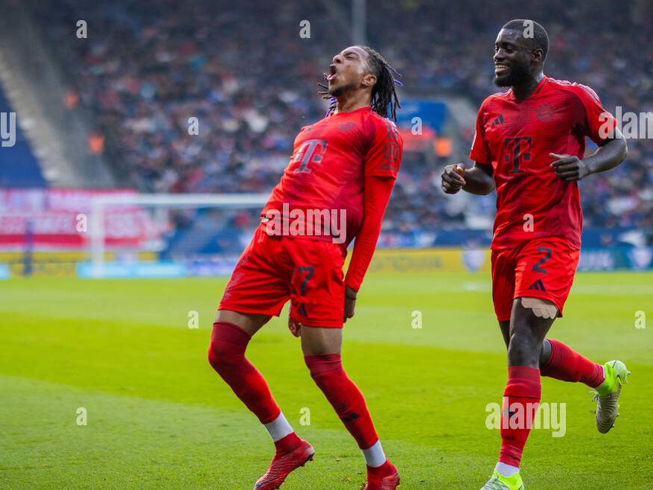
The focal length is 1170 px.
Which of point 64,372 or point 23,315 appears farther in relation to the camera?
point 23,315

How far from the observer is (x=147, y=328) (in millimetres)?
15379

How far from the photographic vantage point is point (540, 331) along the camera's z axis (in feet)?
19.1

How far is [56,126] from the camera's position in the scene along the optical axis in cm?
3690

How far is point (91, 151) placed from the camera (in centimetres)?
3607

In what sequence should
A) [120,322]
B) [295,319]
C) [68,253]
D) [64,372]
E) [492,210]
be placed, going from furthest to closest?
[492,210] → [68,253] → [120,322] → [64,372] → [295,319]

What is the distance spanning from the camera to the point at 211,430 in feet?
25.8

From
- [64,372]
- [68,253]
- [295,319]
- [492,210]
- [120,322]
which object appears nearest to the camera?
[295,319]

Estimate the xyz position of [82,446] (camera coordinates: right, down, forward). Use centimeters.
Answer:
(-150, 124, 719)

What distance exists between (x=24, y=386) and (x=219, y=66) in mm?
31071

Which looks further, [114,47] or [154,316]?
[114,47]

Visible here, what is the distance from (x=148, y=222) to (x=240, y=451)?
2713 centimetres

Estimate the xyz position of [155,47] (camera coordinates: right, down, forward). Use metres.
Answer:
(-5.87, -6.78, 40.24)

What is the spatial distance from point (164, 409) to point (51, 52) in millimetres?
31642

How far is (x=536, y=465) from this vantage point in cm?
655

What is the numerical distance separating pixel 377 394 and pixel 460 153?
31.9 metres

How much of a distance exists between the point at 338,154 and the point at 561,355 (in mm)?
1638

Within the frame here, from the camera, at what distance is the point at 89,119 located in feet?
121

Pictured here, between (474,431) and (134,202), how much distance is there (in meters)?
23.6

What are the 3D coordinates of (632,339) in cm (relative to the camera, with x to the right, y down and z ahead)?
(355, 109, 1368)

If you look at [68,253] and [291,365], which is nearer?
[291,365]

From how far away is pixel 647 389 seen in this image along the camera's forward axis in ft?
31.6

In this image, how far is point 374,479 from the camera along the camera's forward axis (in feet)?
18.0
